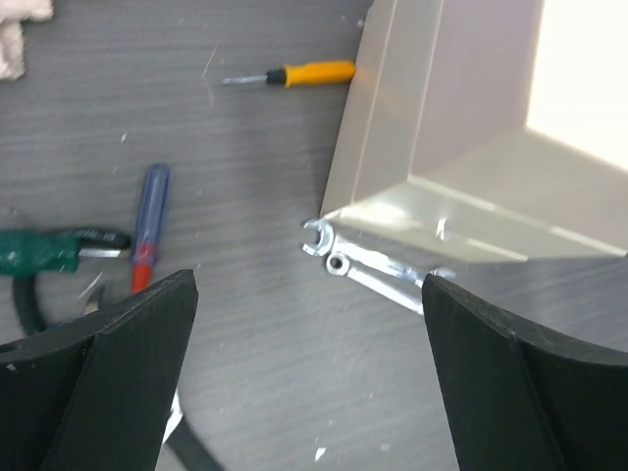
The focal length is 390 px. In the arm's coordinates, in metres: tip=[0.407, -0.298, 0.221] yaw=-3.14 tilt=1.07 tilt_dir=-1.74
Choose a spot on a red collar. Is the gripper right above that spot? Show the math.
Red collar: at (142, 276)
Going straight down, the gripper lands at: (239, 290)
Gap right in the image ≈ -0.077 m
Gap up in the image ≈ 0.009 m
Image right, in the arm's axes = (cos(yaw), sin(yaw)) = (cos(-3.14), sin(-3.14)) = (-1.000, -0.002)
Image up, in the arm's axes = (-sin(yaw), cos(yaw)) = (0.002, -1.000)
Move = gap right * image right + gap up * image up = -0.077 * (-1.000, -0.002) + 0.009 * (0.002, -1.000) = (0.077, -0.009) m
New position = tip + move = (0.407, -0.298) + (0.077, -0.009) = (0.484, -0.307) m
Distance to move = sqrt(0.077^2 + (-0.009)^2) = 0.078 m
Lined up (within 0.02 m)? 0.078 >= 0.02, so no
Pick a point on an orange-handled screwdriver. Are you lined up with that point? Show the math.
Orange-handled screwdriver: at (294, 75)
Going straight down, the gripper lands at: (239, 290)
Gap right in the image ≈ 0.038 m
Gap up in the image ≈ 0.197 m
Image right, in the arm's axes = (cos(yaw), sin(yaw)) = (cos(-3.14), sin(-3.14)) = (-1.000, -0.002)
Image up, in the arm's axes = (-sin(yaw), cos(yaw)) = (0.002, -1.000)
Move = gap right * image right + gap up * image up = 0.038 * (-1.000, -0.002) + 0.197 * (0.002, -1.000) = (-0.038, -0.197) m
New position = tip + move = (0.407, -0.298) + (-0.038, -0.197) = (0.369, -0.495) m
Distance to move = sqrt((-0.038)^2 + (-0.197)^2) = 0.201 m
Lined up (within 0.02 m)? 0.201 >= 0.02, so no
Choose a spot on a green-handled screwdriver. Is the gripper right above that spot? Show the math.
Green-handled screwdriver: at (39, 249)
Going straight down, the gripper lands at: (239, 290)
Gap right in the image ≈ -0.143 m
Gap up in the image ≈ 0.024 m
Image right, in the arm's axes = (cos(yaw), sin(yaw)) = (cos(-3.14), sin(-3.14)) = (-1.000, -0.002)
Image up, in the arm's axes = (-sin(yaw), cos(yaw)) = (0.002, -1.000)
Move = gap right * image right + gap up * image up = -0.143 * (-1.000, -0.002) + 0.024 * (0.002, -1.000) = (0.143, -0.024) m
New position = tip + move = (0.407, -0.298) + (0.143, -0.024) = (0.550, -0.322) m
Distance to move = sqrt(0.143^2 + (-0.024)^2) = 0.145 m
Lined up (within 0.02 m)? 0.145 >= 0.02, so no
